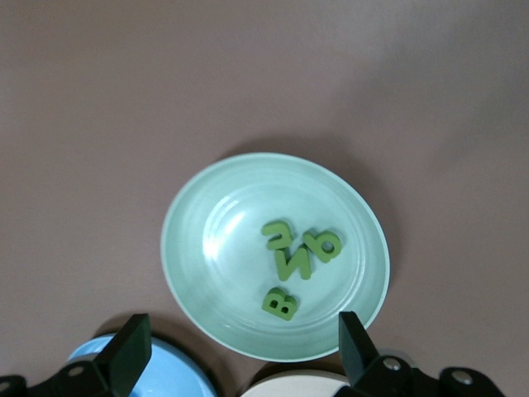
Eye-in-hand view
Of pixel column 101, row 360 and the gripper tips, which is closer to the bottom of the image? Pixel column 101, row 360
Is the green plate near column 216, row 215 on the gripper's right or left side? Left
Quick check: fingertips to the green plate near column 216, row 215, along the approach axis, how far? 12.6 cm
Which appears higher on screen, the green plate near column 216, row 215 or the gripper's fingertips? The green plate near column 216, row 215
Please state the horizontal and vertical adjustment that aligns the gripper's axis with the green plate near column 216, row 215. Left by 3.3 cm / up by 3.1 cm
